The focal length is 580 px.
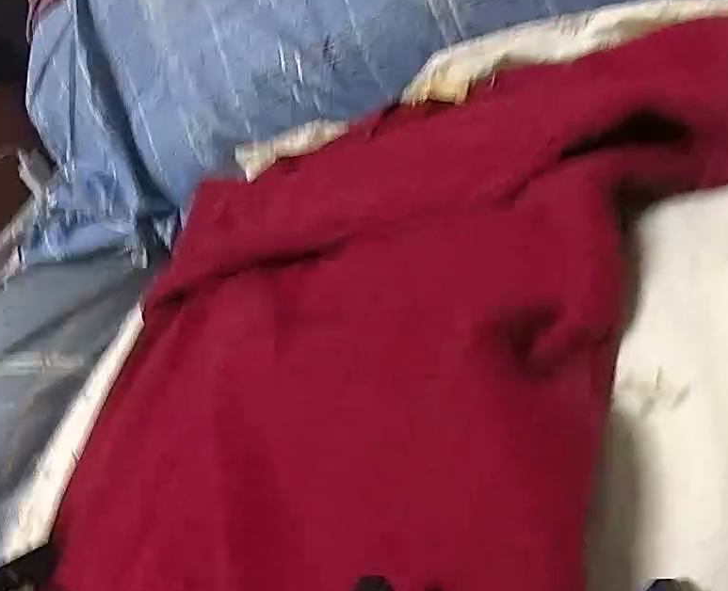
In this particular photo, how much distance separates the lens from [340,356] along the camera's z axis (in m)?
0.194

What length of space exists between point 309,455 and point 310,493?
1.4cm

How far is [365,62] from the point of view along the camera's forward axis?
18.51 inches

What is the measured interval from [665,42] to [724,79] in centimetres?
6.5

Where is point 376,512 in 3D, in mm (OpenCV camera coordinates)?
(2, 54, 139)

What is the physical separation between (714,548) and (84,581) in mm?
279

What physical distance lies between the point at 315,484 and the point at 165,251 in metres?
0.579

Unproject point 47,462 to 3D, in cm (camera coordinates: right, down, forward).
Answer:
(-29.5, 12.7, 46.1)

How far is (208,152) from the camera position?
59.6 cm

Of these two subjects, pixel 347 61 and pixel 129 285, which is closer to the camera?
pixel 347 61

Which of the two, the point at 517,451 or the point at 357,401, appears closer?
the point at 517,451

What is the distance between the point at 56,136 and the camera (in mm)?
716

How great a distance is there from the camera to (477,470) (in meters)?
0.128

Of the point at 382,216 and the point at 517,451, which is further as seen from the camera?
the point at 382,216

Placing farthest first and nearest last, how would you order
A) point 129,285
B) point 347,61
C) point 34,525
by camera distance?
point 129,285 → point 347,61 → point 34,525

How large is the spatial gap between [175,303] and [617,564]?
326 millimetres

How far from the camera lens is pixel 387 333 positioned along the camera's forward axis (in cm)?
19.0

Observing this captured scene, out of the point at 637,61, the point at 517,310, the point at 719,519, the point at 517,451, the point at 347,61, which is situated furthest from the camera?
the point at 347,61

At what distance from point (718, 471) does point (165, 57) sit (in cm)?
64.4

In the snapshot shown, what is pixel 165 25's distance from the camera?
56.6 cm

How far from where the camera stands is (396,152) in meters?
0.311

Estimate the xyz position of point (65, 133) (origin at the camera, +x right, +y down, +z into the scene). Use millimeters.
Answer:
(-412, -239, 702)

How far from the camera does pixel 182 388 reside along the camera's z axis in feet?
0.946
